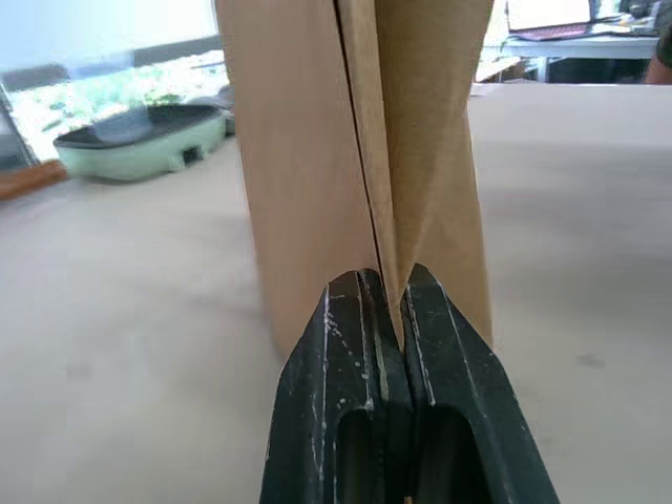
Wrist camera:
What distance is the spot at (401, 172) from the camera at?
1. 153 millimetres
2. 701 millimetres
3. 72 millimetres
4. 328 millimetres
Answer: 3
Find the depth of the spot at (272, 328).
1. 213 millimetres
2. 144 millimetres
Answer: 1
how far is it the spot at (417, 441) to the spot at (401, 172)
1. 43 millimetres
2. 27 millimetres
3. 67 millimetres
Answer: 1
